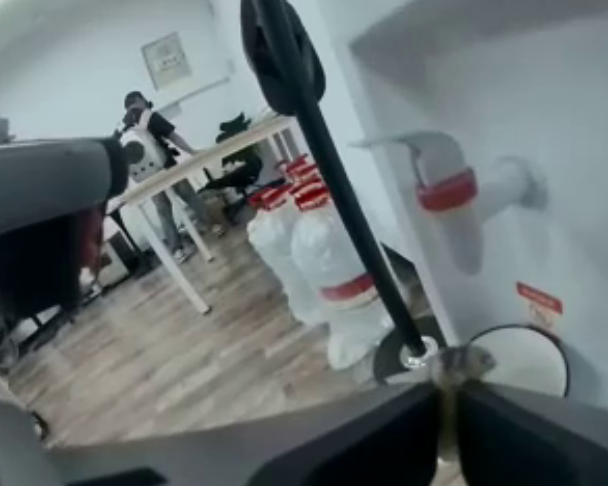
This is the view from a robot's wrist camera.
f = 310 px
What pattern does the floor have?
Wood-grain planks
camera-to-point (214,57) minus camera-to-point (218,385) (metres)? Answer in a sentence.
The range offset of point (214,57) beyond point (218,385) is 2.41 m.
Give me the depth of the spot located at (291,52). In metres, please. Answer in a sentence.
In camera coordinates, the spot located at (291,52) has a depth of 0.56 m.
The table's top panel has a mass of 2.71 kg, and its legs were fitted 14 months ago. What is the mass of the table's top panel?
The table's top panel has a mass of 2.71 kg.
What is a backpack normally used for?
It is used for carrying belongings on a person's back.
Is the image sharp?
No, the image is rather soft and blurry.
